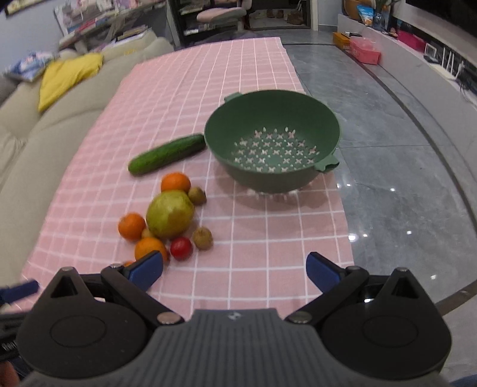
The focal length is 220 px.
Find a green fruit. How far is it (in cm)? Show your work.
Location: (169, 215)
Edges: (157, 195), (182, 233)
Size in the image = √((182 - 157)² + (233 - 195)²) = 45 px
Physical size ≈ 5.9 cm
Depth = focal length × physical size / size in the image = 220 × 5.9 / 45 = 28.8 cm
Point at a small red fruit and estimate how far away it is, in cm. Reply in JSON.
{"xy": [181, 246], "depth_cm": 28.4}
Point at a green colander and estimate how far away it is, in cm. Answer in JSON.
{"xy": [272, 140], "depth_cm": 39.4}
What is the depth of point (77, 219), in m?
0.370
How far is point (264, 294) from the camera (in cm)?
25.4
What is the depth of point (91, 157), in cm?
47.7
